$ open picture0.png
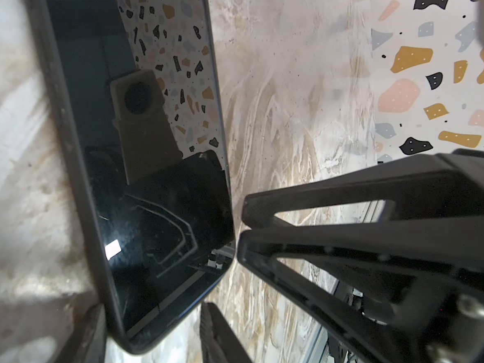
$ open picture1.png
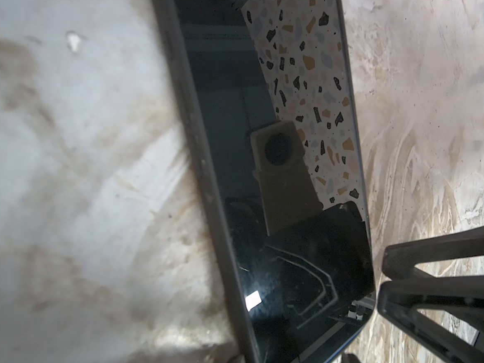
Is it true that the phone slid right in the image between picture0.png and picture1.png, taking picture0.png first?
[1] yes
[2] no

[1] yes

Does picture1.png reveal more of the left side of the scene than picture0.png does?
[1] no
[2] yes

[2] yes

